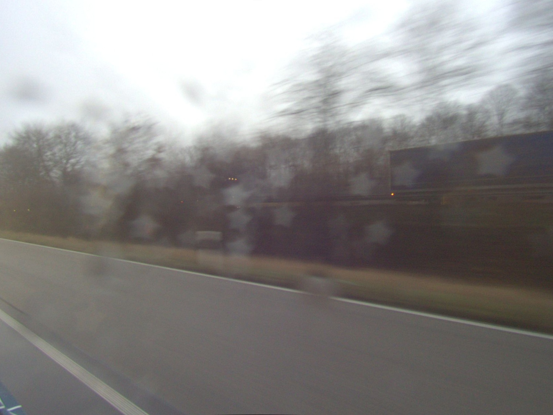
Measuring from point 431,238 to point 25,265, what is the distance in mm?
11988

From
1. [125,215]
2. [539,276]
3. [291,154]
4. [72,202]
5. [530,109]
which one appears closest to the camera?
[539,276]

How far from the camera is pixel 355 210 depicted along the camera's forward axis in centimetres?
1160

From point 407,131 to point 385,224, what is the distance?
366cm

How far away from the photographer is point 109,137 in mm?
22515

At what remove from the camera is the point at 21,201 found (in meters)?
33.2

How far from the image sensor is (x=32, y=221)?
28869mm

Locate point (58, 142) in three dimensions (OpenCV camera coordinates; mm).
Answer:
(-23726, -6914, 36419)

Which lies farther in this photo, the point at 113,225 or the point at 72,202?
the point at 72,202

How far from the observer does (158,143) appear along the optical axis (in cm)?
2294

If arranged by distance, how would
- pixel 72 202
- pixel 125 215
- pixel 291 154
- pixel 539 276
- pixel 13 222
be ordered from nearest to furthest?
pixel 539 276 → pixel 291 154 → pixel 125 215 → pixel 72 202 → pixel 13 222

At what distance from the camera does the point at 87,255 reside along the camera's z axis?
1184 cm

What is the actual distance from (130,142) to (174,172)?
4.82 metres

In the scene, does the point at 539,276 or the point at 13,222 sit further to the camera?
the point at 13,222

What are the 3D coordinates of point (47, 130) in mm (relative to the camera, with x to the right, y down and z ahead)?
(-25264, -8288, 36868)

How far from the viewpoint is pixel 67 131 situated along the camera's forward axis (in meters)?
40.1

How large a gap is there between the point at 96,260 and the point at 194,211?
15.9 ft

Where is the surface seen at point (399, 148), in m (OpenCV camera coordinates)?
(4.60, -2.14, 13.16)

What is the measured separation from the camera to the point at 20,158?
38225 millimetres

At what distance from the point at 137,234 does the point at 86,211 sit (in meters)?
5.31

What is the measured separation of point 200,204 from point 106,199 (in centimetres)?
990

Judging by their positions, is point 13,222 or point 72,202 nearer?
point 72,202

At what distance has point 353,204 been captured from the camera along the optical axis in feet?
44.8
